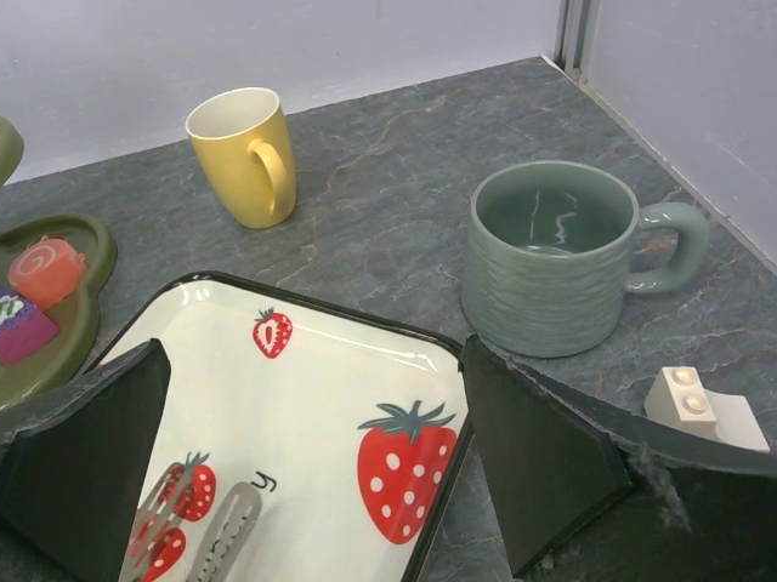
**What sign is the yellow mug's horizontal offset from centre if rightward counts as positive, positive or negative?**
Negative.

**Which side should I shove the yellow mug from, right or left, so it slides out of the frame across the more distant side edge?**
Left.

